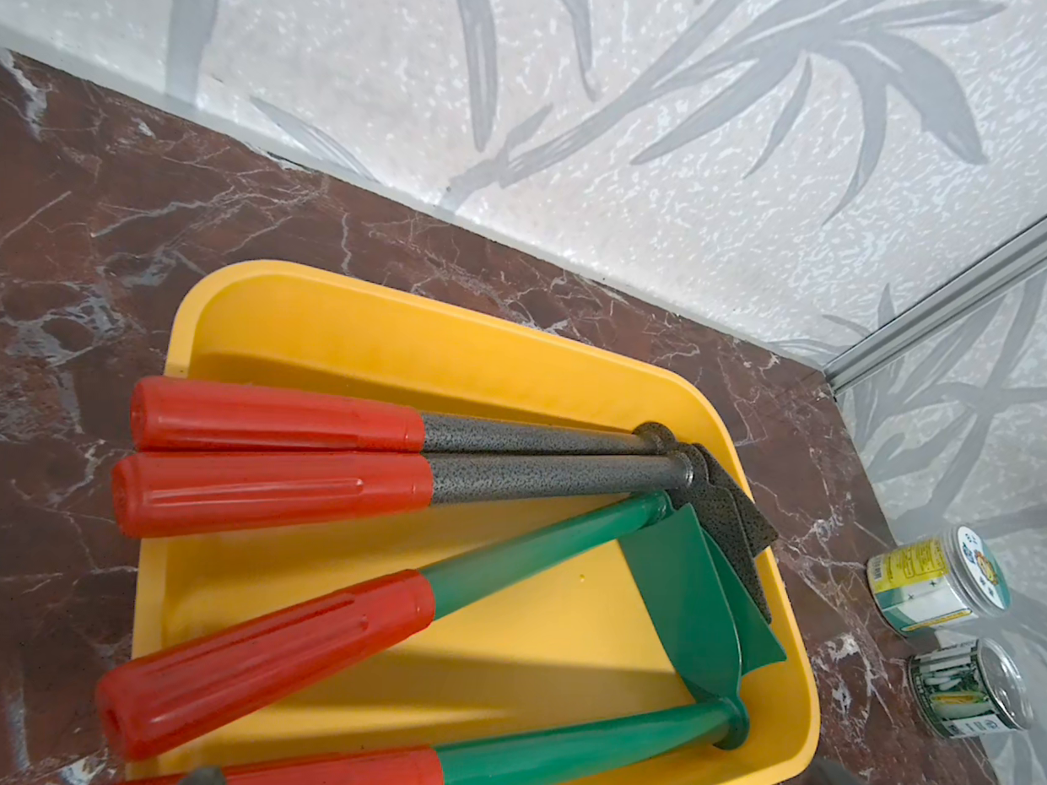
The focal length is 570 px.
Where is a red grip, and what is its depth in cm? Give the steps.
Position in the image: (176, 694)
Opposite edges: (250, 621), (283, 695)
Size in the image = √((283 − 250)² + (695 − 621)²) = 81 px
Actual size ≈ 2.4 cm
Distance = focal length × actual size / size in the image = 570 × 2.4 / 81 = 16.9 cm
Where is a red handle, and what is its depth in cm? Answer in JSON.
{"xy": [176, 493], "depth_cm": 17.9}
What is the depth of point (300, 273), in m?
0.272
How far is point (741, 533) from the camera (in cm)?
37.4
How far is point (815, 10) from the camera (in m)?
0.415
